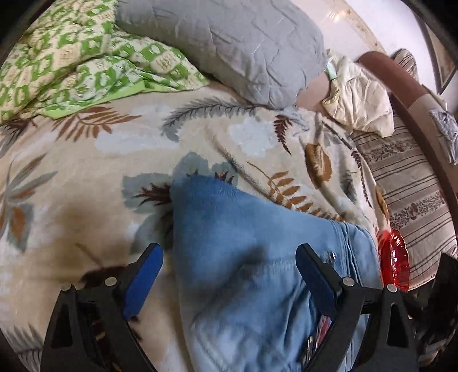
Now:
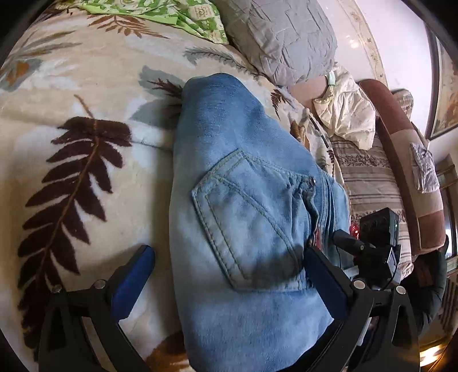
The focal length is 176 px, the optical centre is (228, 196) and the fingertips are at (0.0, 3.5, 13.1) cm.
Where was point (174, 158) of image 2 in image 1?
[177, 287]
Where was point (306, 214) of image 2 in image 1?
[308, 314]
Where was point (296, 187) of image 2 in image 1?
[301, 290]
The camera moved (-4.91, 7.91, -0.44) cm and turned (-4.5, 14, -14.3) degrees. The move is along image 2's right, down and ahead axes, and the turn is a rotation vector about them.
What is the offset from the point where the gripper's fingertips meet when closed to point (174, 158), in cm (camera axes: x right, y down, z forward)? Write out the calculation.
Same point in image 1: (177, 287)
Lens distortion: too large to triangulate
Estimated depth ≈ 12.1 cm
Right of the camera ≈ -3.9 cm
Down from the camera ≈ -2.7 cm
Offset = (right, down, depth) − fingertips = (-3.9, -2.7, 12.1) − (0.0, 3.5, 13.1) = (-3.9, -6.2, -1.0) cm
Would closing now pinch that exact spot? no
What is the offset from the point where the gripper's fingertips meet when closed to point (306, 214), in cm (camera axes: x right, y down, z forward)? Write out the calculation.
Same point in image 1: (308, 314)
Lens distortion: too large to triangulate
Estimated depth ≈ 13.5 cm
Right of the camera ≈ 6.5 cm
Down from the camera ≈ 1.5 cm
Offset = (right, down, depth) − fingertips = (6.5, 1.5, 13.5) − (0.0, 3.5, 13.1) = (6.5, -2.0, 0.4) cm
Would closing now pinch that exact spot? no
